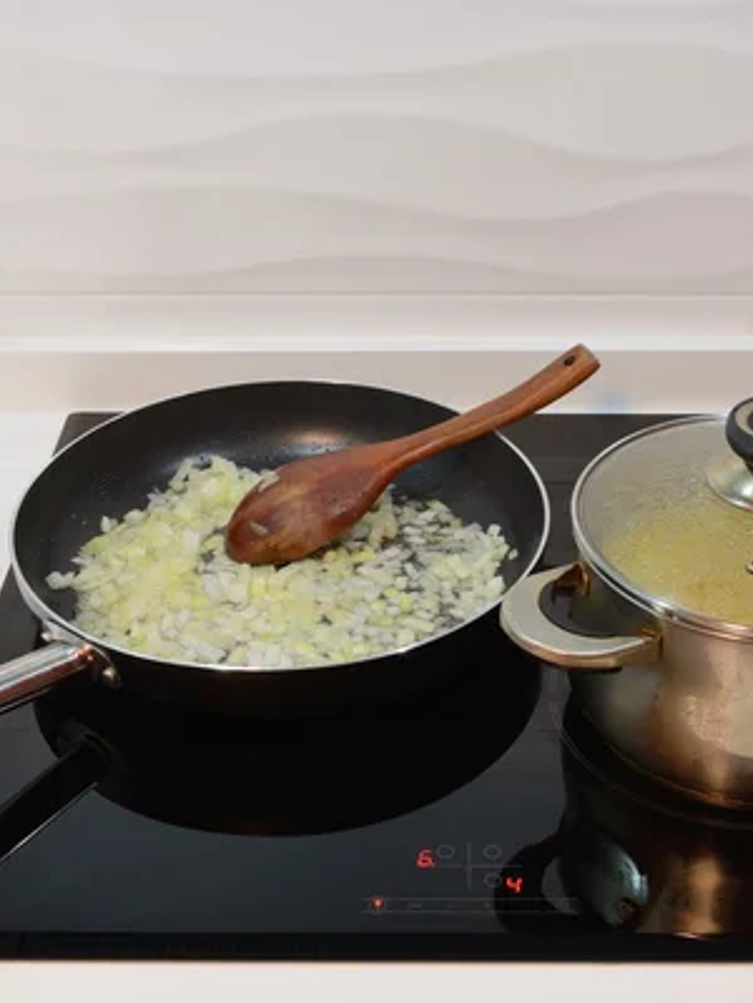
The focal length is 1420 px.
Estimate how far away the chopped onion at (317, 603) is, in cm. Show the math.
Edges: (99, 524), (496, 606)
True size ≈ 27.7 cm
Size in the image = √((496 − 99)² + (606 − 524)²) = 405 px
Depth = focal length × true size / size in the image = 1420 × 27.7 / 405 = 97.1 cm
